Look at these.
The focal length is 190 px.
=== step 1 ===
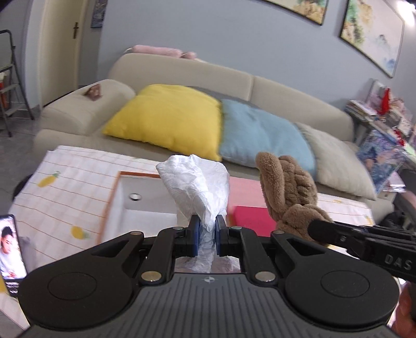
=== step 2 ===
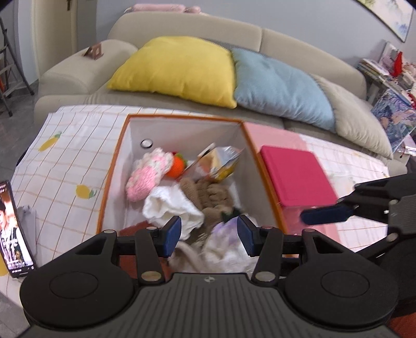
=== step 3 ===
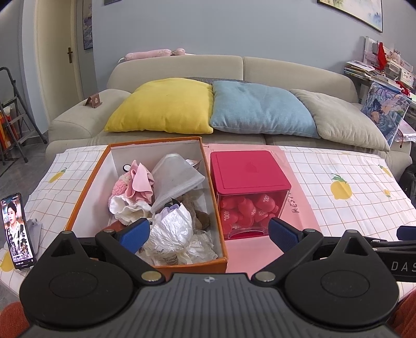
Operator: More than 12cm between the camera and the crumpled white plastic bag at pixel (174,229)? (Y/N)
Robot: Y
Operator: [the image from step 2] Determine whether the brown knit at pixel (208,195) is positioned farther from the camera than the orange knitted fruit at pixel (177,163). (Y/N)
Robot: N
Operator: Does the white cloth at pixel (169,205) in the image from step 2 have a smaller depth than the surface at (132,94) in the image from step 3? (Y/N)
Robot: Y
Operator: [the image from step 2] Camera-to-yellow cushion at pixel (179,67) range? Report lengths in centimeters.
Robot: 53.2
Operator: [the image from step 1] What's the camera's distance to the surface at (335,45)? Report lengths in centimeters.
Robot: 104.1
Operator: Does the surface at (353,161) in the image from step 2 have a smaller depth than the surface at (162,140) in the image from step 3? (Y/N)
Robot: N
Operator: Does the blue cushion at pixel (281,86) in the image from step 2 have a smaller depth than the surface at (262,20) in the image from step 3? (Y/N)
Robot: Y
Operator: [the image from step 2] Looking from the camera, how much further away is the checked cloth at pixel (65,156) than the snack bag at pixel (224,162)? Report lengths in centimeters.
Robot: 5.5
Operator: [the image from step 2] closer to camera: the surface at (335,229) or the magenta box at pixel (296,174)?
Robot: magenta box at pixel (296,174)
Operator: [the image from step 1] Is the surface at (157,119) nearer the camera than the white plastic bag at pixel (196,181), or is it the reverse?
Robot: white plastic bag at pixel (196,181)
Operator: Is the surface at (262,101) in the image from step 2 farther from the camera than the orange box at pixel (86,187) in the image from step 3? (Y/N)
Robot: Y
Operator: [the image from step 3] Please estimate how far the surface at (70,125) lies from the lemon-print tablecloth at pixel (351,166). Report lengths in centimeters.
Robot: 115.5
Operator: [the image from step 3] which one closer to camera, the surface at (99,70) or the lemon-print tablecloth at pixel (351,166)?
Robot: lemon-print tablecloth at pixel (351,166)
